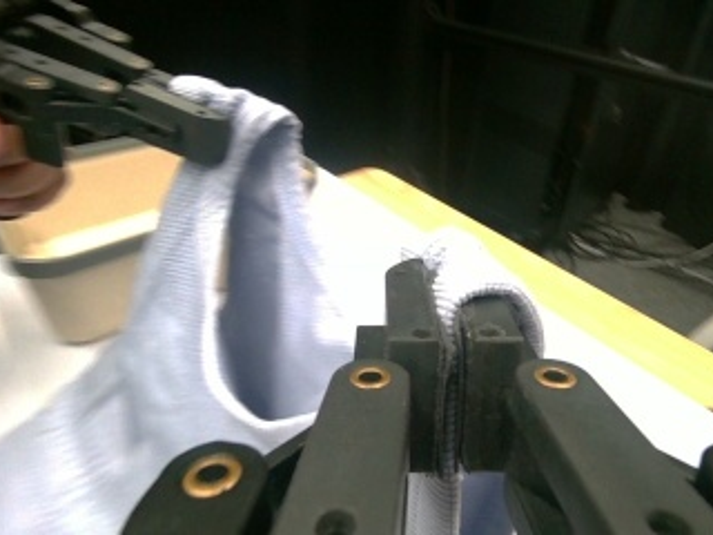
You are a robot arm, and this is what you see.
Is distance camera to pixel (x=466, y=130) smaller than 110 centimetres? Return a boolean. false
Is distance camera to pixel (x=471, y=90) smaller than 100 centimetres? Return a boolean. false
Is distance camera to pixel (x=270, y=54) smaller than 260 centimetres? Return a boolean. true
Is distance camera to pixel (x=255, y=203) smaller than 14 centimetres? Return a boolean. false
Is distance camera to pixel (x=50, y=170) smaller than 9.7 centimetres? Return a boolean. false
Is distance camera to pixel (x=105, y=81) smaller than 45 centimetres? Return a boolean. true
